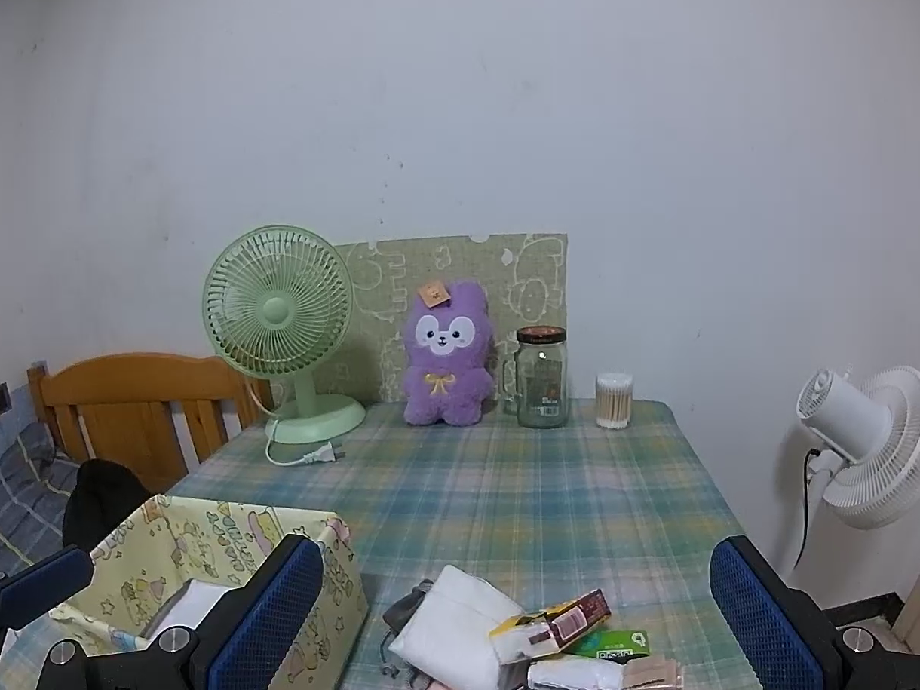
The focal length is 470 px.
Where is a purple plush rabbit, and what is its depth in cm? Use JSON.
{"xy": [446, 382], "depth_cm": 67.7}
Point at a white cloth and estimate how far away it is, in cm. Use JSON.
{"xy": [443, 641], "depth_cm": 25.4}
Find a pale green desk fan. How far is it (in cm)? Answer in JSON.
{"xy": [279, 287], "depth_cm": 54.3}
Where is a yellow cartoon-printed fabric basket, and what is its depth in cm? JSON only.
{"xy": [179, 539], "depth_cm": 31.8}
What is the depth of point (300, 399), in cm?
68.9
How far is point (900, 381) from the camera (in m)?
0.581
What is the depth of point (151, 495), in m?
0.841
